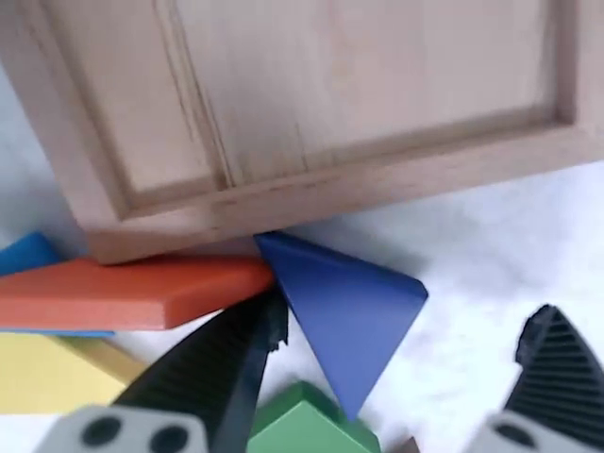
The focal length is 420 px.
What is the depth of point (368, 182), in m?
0.099
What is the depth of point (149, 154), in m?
0.100
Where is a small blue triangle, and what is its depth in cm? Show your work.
Position in the image: (355, 307)
Endpoints: (302, 328), (405, 274)
Span in the image = √((405 − 302)² + (328 − 274)²) = 116 px
Actual span ≈ 3.2 cm
Depth = focal length × actual span ÷ span in the image = 420 × 3.2 ÷ 116 = 11.6 cm
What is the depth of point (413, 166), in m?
0.097
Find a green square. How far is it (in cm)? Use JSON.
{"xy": [300, 422], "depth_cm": 13.1}
